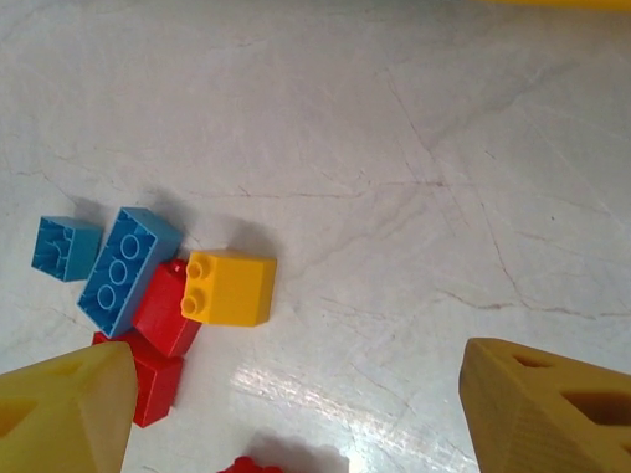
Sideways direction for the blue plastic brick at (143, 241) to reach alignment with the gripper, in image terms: right.
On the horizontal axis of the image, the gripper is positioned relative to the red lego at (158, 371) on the right.
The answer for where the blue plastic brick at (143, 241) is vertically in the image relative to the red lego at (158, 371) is up.
